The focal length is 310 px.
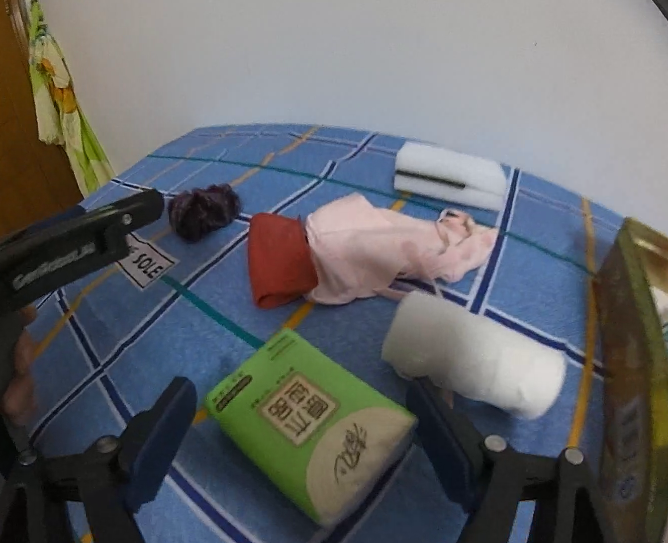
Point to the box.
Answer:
(635,382)

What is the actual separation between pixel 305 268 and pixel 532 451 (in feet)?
0.460

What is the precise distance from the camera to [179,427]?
3.07 inches

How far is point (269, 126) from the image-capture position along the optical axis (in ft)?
1.276

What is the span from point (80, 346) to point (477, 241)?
0.875 feet

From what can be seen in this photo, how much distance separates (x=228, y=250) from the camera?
19.8 cm

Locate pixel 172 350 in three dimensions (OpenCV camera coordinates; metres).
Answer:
(-0.086, 0.042, 0.143)

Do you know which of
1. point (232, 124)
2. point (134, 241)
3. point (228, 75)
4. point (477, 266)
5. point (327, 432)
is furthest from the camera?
point (232, 124)

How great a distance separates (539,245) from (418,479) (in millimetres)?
166

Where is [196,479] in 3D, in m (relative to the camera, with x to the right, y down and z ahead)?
(-0.054, 0.084, 0.094)

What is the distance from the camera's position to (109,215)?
0.095m

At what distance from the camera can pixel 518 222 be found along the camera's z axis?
0.193 meters

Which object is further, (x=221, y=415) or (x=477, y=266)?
(x=477, y=266)

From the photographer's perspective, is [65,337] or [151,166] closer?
[65,337]

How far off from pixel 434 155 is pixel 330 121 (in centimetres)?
19.2

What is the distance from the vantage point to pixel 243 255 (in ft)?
0.630

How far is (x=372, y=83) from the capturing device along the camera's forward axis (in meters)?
0.283

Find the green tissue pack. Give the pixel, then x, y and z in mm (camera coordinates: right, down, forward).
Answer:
(313,425), at (-5, 48, 87)

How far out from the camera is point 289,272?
15.6 cm
